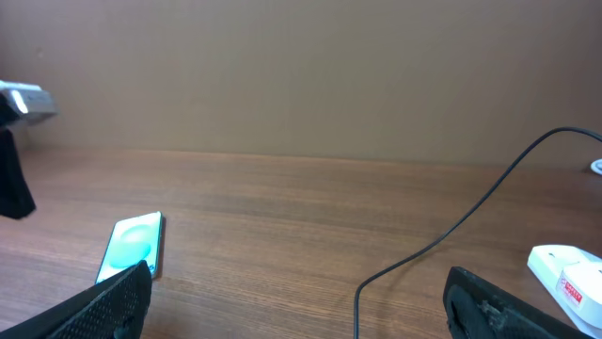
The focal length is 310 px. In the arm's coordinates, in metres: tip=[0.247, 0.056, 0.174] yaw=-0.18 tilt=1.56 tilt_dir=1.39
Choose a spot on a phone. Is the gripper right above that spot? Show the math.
Phone: at (134, 241)
Going straight down, the gripper lands: below the image
Gap right in the image ≈ -0.234 m
Gap up in the image ≈ 0.257 m
Image right, in the arm's axes = (cos(yaw), sin(yaw)) = (cos(-0.18), sin(-0.18)) = (0.984, -0.179)
Image up, in the arm's axes = (-sin(yaw), cos(yaw)) = (0.179, 0.984)
Move = gap right * image right + gap up * image up = -0.234 * (0.984, -0.179) + 0.257 * (0.179, 0.984) = (-0.184, 0.295) m
New position = tip + move = (0.247, 0.056) + (-0.184, 0.295) = (0.063, 0.351) m
Length of the move = sqrt((-0.184)^2 + 0.295^2) = 0.348 m
Lined up (within 0.02 m)? 0.348 >= 0.02, so no
